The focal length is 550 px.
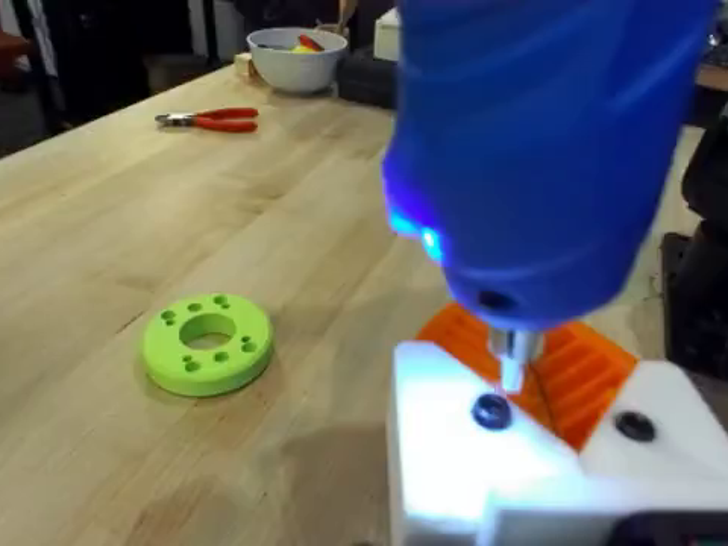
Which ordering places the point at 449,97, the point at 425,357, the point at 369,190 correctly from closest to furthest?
the point at 449,97 < the point at 425,357 < the point at 369,190

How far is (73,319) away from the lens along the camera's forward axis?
41.6cm

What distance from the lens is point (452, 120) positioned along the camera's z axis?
0.255ft

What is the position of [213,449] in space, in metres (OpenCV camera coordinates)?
(-0.090, 0.106, 0.330)

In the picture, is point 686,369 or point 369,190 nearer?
point 686,369

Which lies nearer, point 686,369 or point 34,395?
point 34,395

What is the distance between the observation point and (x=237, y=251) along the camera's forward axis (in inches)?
19.76

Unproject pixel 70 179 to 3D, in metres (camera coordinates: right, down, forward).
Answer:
(-0.314, -0.100, 0.595)

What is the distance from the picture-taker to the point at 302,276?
47.7 cm

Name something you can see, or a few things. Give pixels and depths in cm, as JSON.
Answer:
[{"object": "white bowl", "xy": [294, 59], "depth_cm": 79.6}, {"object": "small dark screw", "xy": [493, 410], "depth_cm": 11.1}]

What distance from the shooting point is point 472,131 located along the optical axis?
0.08 meters

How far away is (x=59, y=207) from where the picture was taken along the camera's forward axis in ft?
1.79

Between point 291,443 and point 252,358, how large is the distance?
2.50 inches

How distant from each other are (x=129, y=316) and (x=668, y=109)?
0.42 m

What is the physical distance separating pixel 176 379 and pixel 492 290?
0.30m

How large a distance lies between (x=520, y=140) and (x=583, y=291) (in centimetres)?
3.1

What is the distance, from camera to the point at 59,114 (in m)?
2.59

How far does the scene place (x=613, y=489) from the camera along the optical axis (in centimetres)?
8.3
